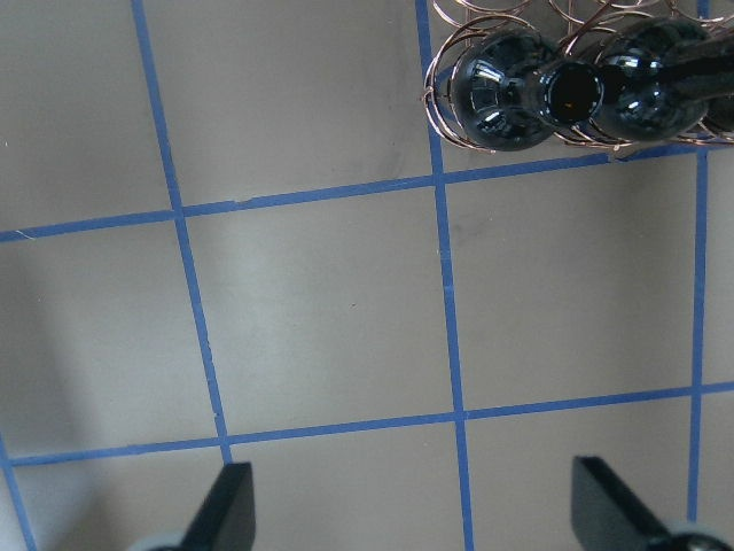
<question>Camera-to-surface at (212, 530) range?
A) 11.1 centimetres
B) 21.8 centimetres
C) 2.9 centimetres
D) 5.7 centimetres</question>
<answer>A</answer>
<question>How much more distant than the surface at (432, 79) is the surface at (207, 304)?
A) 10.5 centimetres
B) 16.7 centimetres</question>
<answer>A</answer>
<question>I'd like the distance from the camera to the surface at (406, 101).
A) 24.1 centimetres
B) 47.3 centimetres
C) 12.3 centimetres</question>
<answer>B</answer>
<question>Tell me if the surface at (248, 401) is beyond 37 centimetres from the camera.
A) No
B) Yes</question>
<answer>B</answer>
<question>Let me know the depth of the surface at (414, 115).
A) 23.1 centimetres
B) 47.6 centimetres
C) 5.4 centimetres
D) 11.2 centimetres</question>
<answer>B</answer>
